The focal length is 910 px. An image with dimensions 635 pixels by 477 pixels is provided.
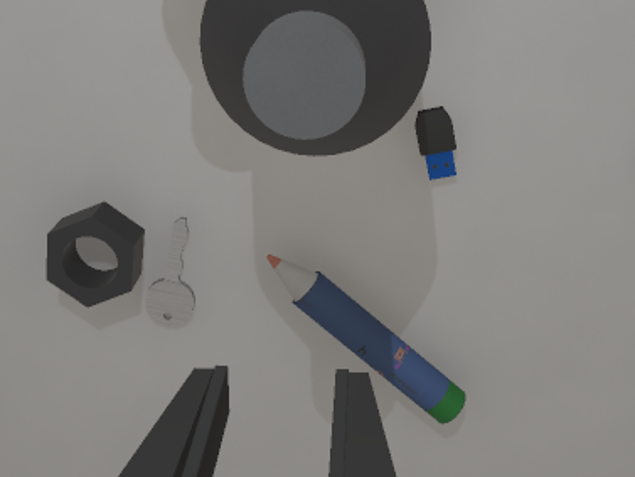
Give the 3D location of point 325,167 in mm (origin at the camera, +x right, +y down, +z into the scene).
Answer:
(4, -32, 405)

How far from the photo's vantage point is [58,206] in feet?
1.372

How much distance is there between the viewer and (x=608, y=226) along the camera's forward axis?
16.09 inches

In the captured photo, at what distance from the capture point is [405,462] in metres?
0.460

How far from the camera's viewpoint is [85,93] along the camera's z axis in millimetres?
398

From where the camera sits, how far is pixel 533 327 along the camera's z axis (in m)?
0.429

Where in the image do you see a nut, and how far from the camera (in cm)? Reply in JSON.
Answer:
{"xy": [83, 273], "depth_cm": 41.9}

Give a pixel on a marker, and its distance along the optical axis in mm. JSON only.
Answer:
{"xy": [371, 341], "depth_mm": 415}

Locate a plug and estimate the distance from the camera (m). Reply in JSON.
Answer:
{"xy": [437, 142], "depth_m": 0.390}

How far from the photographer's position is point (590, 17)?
1.231 feet

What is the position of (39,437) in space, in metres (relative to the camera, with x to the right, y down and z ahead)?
(-0.140, 0.100, 0.464)

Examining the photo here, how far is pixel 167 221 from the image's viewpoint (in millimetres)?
418

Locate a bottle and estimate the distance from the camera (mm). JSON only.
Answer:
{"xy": [314, 49], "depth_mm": 217}

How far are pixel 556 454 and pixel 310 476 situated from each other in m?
0.123

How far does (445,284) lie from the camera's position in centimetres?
42.3
